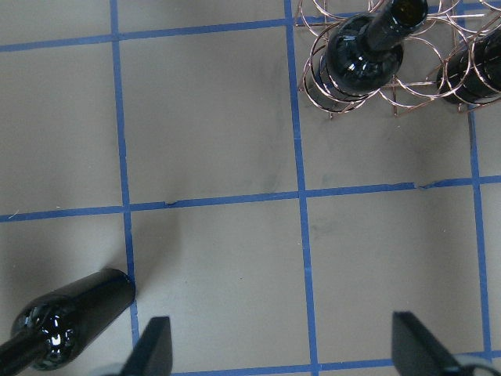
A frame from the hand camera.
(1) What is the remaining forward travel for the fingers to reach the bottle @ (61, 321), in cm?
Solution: Around 17.8 centimeters
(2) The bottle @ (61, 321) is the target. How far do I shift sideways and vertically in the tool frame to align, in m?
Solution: Left: 0.194 meters, down: 0.085 meters
